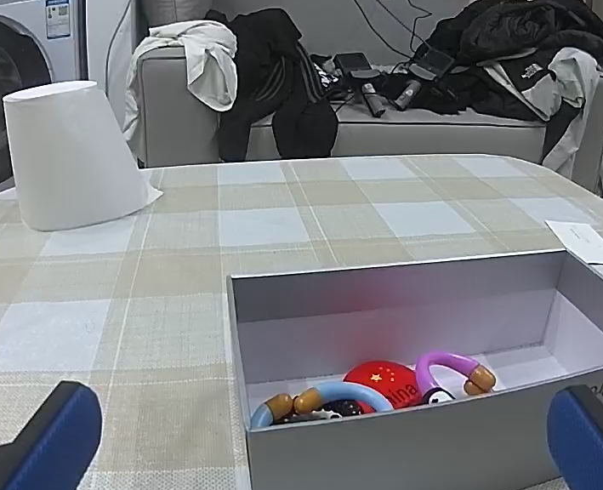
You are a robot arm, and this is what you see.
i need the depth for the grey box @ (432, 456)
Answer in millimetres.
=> I'd say 164mm.
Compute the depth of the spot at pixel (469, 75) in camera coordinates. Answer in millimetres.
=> 1419mm or so.
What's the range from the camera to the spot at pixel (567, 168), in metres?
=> Around 1.367m.
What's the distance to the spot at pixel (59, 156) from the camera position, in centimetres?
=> 40.8cm or so.
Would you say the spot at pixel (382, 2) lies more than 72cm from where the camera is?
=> Yes.
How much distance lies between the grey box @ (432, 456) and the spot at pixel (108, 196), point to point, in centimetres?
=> Around 37.2cm, point to point.
